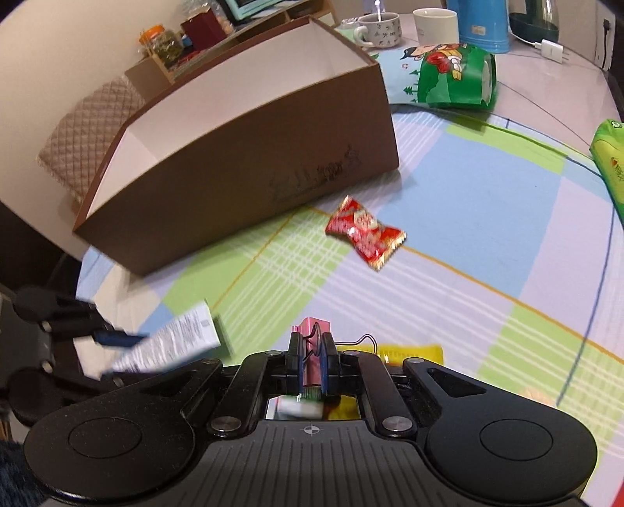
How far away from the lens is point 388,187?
0.272m

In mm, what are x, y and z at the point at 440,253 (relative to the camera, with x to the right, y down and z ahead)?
(107, -14, 225)

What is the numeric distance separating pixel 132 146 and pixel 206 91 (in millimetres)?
148

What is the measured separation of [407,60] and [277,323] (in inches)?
13.73

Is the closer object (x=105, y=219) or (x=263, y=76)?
(x=105, y=219)

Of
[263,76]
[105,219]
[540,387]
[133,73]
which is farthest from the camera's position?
[133,73]

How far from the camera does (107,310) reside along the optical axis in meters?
0.329

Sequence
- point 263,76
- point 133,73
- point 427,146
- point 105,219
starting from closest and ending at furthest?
point 105,219 → point 427,146 → point 263,76 → point 133,73

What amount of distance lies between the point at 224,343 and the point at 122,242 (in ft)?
0.535

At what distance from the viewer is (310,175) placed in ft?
0.840

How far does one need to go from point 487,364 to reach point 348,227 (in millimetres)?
158

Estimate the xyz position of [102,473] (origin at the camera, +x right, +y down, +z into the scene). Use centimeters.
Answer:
(-3.8, 3.7, 3.3)

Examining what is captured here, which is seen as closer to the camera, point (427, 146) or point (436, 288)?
point (436, 288)

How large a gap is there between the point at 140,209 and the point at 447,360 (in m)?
0.294

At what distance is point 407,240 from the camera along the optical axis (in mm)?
240

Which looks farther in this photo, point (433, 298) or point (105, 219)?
point (105, 219)

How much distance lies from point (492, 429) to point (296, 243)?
0.789ft

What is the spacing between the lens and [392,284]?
0.227 meters

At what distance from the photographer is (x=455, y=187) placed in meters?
0.247

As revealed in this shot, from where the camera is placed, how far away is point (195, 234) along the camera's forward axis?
29.1 centimetres

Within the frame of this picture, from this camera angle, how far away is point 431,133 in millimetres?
289

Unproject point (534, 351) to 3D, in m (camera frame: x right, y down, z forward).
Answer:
(0.166, 0.060, 0.163)

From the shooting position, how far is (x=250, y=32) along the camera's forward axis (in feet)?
3.185
